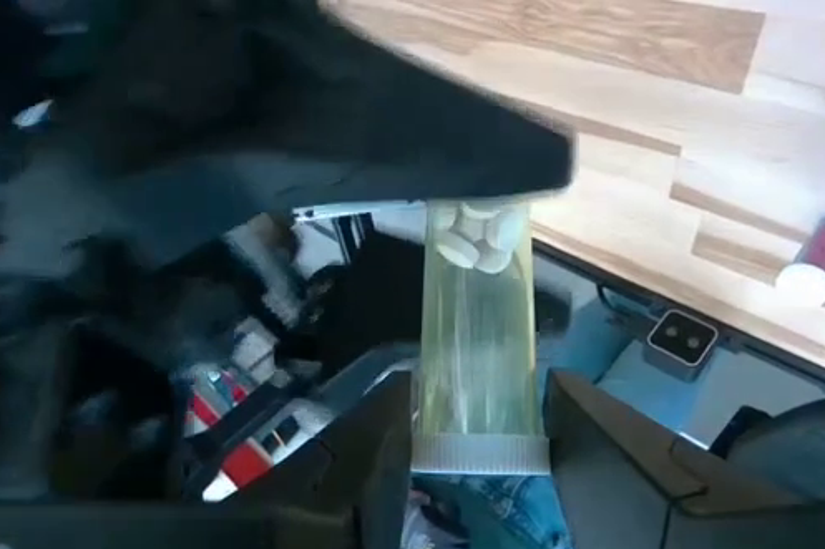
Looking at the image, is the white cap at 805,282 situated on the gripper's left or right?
right
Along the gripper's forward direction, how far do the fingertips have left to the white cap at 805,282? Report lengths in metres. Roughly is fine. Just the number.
0.19
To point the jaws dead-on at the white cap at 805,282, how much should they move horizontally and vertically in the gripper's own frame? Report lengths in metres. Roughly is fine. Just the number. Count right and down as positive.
[0.20, 0.04]
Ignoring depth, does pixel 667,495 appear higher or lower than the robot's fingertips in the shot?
lower
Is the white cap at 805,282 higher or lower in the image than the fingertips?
higher
